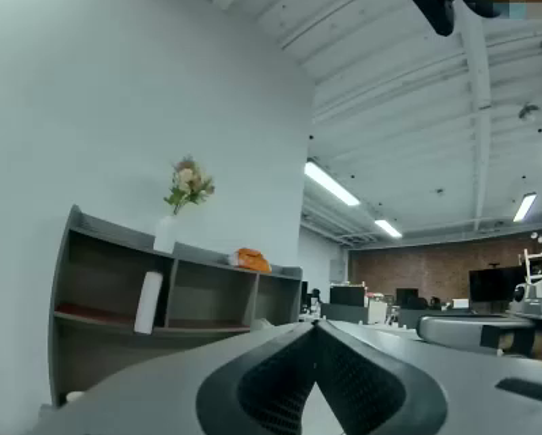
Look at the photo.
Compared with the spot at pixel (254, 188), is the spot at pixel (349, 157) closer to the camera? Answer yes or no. No.
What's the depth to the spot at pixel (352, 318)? Looks like 259 cm.
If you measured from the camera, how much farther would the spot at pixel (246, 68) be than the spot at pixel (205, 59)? The spot at pixel (246, 68) is 18 cm farther back.
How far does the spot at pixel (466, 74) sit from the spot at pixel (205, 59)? The distance is about 200 cm.
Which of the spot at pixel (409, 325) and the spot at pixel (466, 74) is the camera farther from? The spot at pixel (409, 325), it's more distant.
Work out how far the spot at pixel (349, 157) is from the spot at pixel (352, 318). Roughly 228 cm in a straight line.
